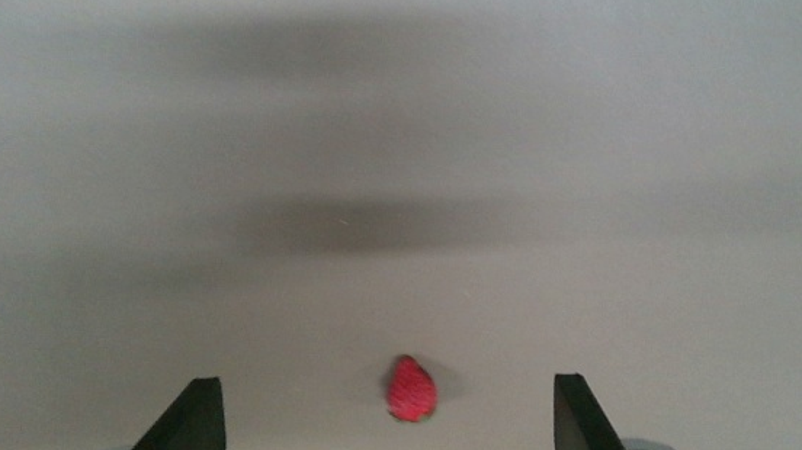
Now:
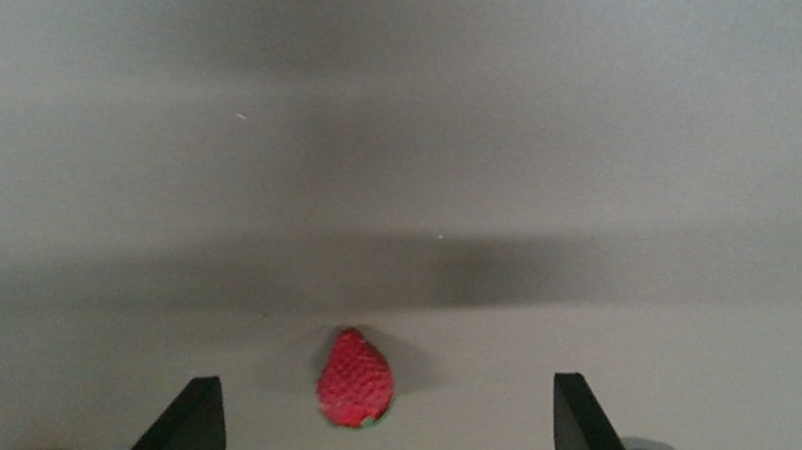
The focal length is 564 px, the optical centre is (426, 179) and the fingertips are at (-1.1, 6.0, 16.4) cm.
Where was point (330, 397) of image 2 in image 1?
[395, 401]
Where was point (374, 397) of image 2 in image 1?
[425, 400]
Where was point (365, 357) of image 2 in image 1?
[417, 375]
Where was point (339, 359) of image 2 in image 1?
[400, 376]
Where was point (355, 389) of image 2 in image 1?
[412, 396]
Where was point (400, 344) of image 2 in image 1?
[441, 367]
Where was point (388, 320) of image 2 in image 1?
[432, 348]
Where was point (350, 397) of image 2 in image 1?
[409, 400]
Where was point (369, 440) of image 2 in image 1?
[425, 431]
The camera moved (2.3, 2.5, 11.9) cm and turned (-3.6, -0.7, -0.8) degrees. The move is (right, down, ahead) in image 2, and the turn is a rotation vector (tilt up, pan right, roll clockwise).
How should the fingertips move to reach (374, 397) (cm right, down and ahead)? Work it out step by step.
Match in image 1: (425, 400)
Lens distortion: small
Without the rotation = (425, 400) rotated by (3.6, 0.7, 0.8) degrees = (429, 360)
Parallax in x = 429 − 374 = 55 px
Pixels from centre = 429 − 426 = 3 px
Depth = (focal length × move right − pixels from centre × move ahead) / parallax = (564 × 2.3 − 3 × 11.9) / 55 = (1297.2 − 35.7) / 55 = 1261.5 / 55 = 22.9 cm
Right of the camera = (x − centre x) × depth / focal length = (374 − 426) × 22.9 / 564 = -2.1 cm
Down from the camera = (y − centre y) × depth / focal length = (397 − 179) × 22.9 / 564 = 8.9 cm
From the fingertips = (right, down, depth) − fingertips = (-2.1, 8.9, 22.9) − (-1.1, 6.0, 16.4) = (-1.0, 2.9, 6.5) cm
Is that point where the fingertips would close? no
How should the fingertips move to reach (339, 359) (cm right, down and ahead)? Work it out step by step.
Match in image 1: (400, 376)
Lens distortion: small
Without the rotation = (400, 376) rotated by (3.6, 0.7, 0.8) degrees = (405, 337)
Parallax in x = 405 − 339 = 66 px
Pixels from centre = 405 − 426 = -21 px
Depth = (focal length × move right − pixels from centre × move ahead) / parallax = (564 × 2.3 − (-21) × 11.9) / 66 = (1297.2 − (-249.9)) / 66 = 1547.1 / 66 = 23.4 cm
Right of the camera = (x − centre x) × depth / focal length = (339 − 426) × 23.4 / 564 = -3.6 cm
Down from the camera = (y − centre y) × depth / focal length = (359 − 179) × 23.4 / 564 = 7.5 cm
From the fingertips = (right, down, depth) − fingertips = (-3.6, 7.5, 23.4) − (-1.1, 6.0, 16.4) = (-2.5, 1.5, 7.0) cm
Is that point where the fingertips would close? no
